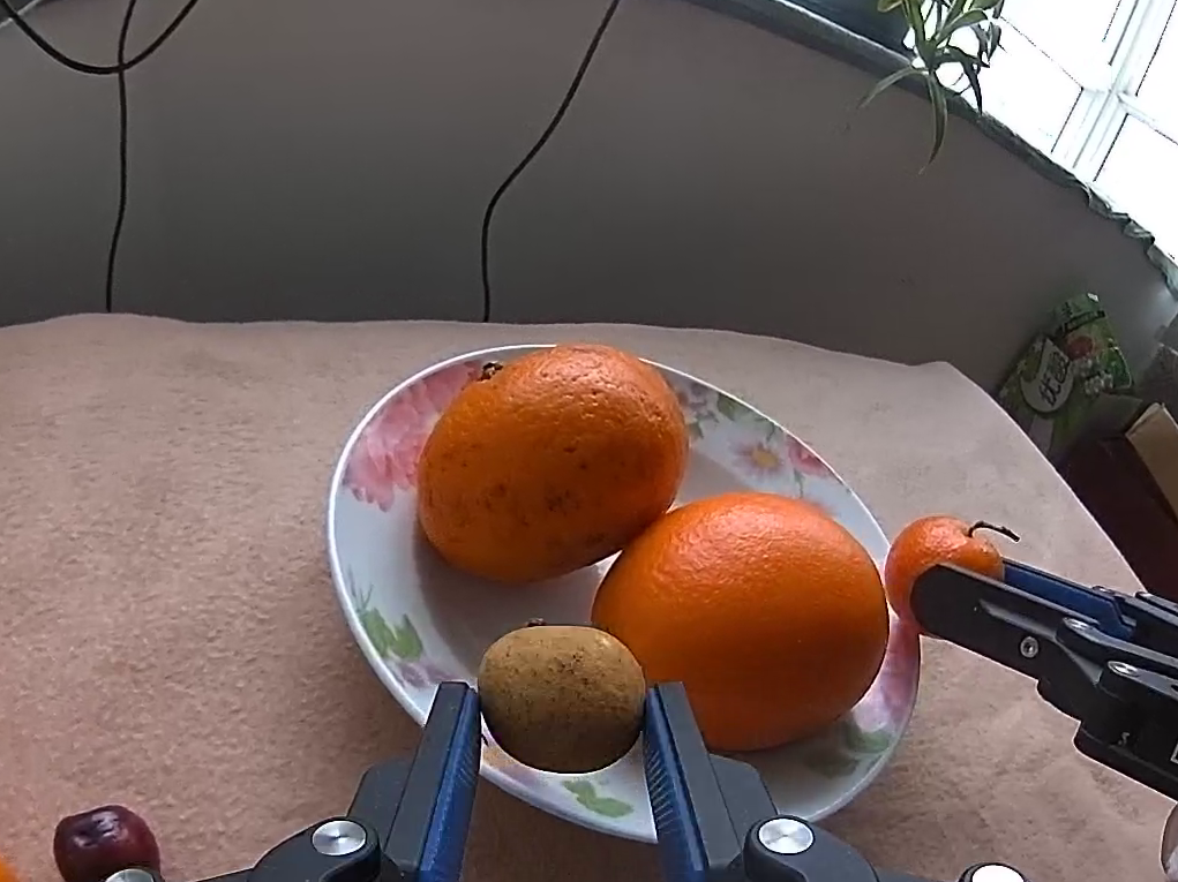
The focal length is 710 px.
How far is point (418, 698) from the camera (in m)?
0.143
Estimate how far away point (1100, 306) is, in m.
0.652
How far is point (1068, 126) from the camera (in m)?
1.383
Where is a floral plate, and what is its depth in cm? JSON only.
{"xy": [369, 551], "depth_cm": 17.2}
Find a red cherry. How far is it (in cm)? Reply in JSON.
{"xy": [106, 847], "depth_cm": 11.0}
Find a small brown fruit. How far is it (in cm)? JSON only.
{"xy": [562, 698], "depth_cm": 11.2}
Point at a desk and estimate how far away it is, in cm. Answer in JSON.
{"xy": [58, 494], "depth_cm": 18.1}
